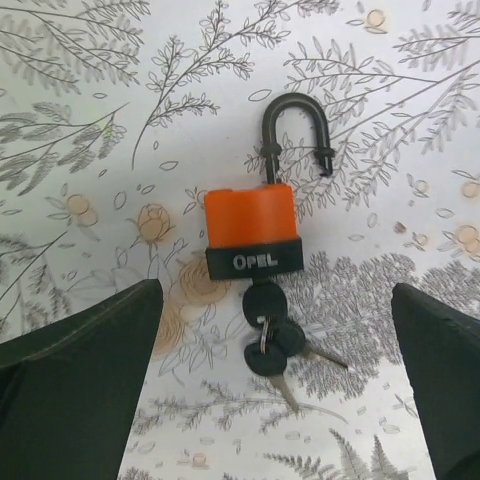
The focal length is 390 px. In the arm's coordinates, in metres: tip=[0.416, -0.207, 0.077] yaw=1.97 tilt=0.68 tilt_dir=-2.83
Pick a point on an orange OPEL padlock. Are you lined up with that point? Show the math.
Orange OPEL padlock: at (252, 234)
Where the gripper would land, going straight down: (271, 267)
Error right in the image ~ -0.009 m
Error up in the image ~ 0.015 m
Image right, in the arm's axes = (cos(yaw), sin(yaw)) = (cos(1.97), sin(1.97)) = (-0.389, 0.921)
Image up, in the arm's axes = (-sin(yaw), cos(yaw)) = (-0.921, -0.389)
Move = error right * image right + error up * image up = -0.009 * (-0.389, 0.921) + 0.015 * (-0.921, -0.389) = (-0.010, -0.014) m
Goal = tip + move = (0.416, -0.207) + (-0.010, -0.014) = (0.406, -0.221) m
Distance to move = sqrt((-0.010)**2 + (-0.014)**2) = 0.017 m
Lined up (within 0.02 m)? 0.017 < 0.02, so yes
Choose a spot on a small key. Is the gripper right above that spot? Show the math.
Small key: at (270, 364)
Where the gripper would land, going straight down: (271, 267)
Error right in the image ~ 0.000 m
Error up in the image ~ -0.060 m
Image right, in the arm's axes = (cos(yaw), sin(yaw)) = (cos(1.97), sin(1.97)) = (-0.389, 0.921)
Image up, in the arm's axes = (-sin(yaw), cos(yaw)) = (-0.921, -0.389)
Move = error right * image right + error up * image up = 0.000 * (-0.389, 0.921) + (-0.060) * (-0.921, -0.389) = (0.055, 0.023) m
Goal = tip + move = (0.416, -0.207) + (0.055, 0.023) = (0.471, -0.184) m
Distance to move = sqrt(0.055**2 + 0.023**2) = 0.060 m
Lined up (within 0.02 m)? 0.060 >= 0.02, so no
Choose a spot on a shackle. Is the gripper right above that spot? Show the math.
Shackle: at (270, 150)
Where the gripper would land, going straight down: (271, 267)
Error right in the image ~ 0.000 m
Error up in the image ~ 0.053 m
Image right, in the arm's axes = (cos(yaw), sin(yaw)) = (cos(1.97), sin(1.97)) = (-0.389, 0.921)
Image up, in the arm's axes = (-sin(yaw), cos(yaw)) = (-0.921, -0.389)
Move = error right * image right + error up * image up = 0.000 * (-0.389, 0.921) + 0.053 * (-0.921, -0.389) = (-0.049, -0.021) m
Goal = tip + move = (0.416, -0.207) + (-0.049, -0.021) = (0.367, -0.228) m
Distance to move = sqrt((-0.049)**2 + (-0.021)**2) = 0.053 m
Lined up (within 0.02 m)? 0.053 >= 0.02, so no
